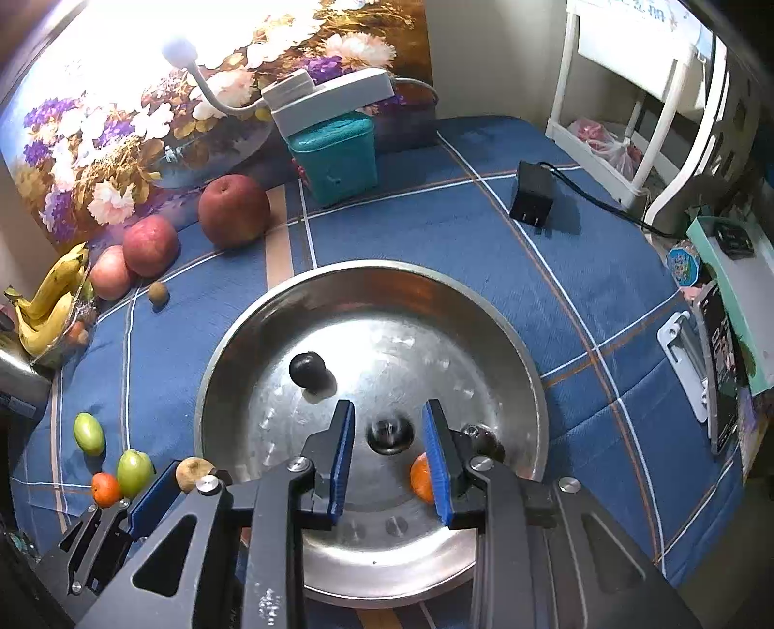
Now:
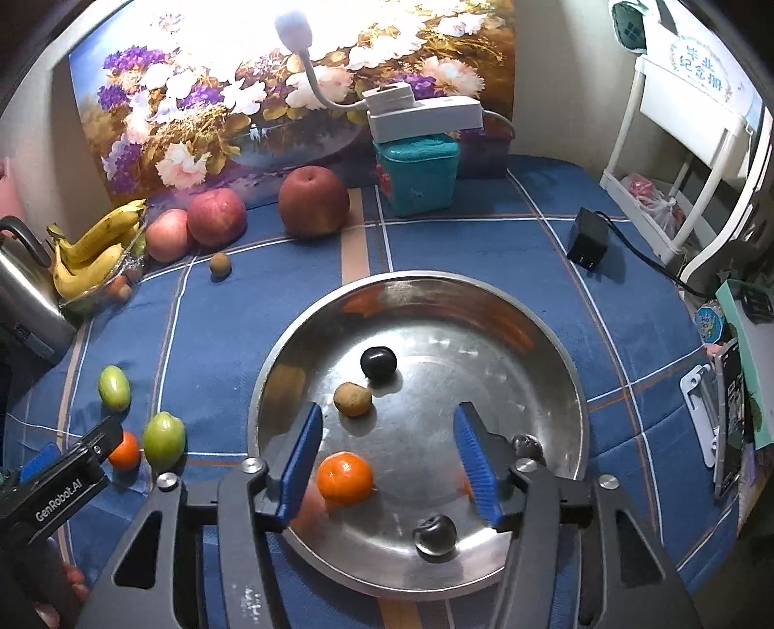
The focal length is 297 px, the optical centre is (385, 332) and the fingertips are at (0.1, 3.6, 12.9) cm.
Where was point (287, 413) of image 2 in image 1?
[231, 433]
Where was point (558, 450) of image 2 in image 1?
[517, 434]
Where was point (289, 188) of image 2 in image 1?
[205, 204]
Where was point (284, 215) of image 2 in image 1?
[207, 231]
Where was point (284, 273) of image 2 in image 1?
[215, 289]
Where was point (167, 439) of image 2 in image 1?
[135, 475]
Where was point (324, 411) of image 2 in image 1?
[266, 426]
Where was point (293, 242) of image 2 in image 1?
[222, 255]
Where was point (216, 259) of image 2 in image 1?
[153, 289]
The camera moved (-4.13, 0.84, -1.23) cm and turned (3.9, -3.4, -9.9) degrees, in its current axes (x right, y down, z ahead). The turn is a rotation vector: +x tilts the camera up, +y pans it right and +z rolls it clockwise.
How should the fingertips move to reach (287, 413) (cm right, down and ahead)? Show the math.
Match in image 1: (231, 433)
Lens distortion: too large to triangulate
Estimated depth ≈ 19.8 cm
Right of the camera ≈ -7.0 cm
Down from the camera ≈ 5.8 cm
Offset = (right, down, depth) - fingertips = (-7.0, 5.8, 19.8) - (0.1, 3.6, 12.9) = (-7.1, 2.2, 6.9) cm
Between the fingers? no
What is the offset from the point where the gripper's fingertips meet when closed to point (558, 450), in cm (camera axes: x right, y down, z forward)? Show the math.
Match in image 1: (517, 434)
Lens distortion: too large to triangulate
Estimated depth ≈ 17.1 cm
Right of the camera ≈ 12.1 cm
Down from the camera ≈ 8.2 cm
Offset = (right, down, depth) - fingertips = (12.1, 8.2, 17.1) - (0.1, 3.6, 12.9) = (12.0, 4.6, 4.2) cm
Between the fingers? no
